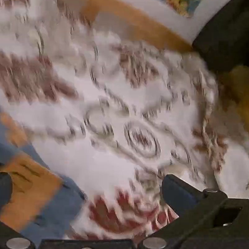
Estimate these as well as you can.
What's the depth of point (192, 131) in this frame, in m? 0.454 meters
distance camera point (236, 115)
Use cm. 63.1 centimeters
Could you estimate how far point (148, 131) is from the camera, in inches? 15.3 inches
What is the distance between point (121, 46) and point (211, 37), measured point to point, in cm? 27.8 centimeters
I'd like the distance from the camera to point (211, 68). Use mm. 611 millimeters
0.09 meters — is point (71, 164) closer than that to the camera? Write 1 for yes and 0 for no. 0
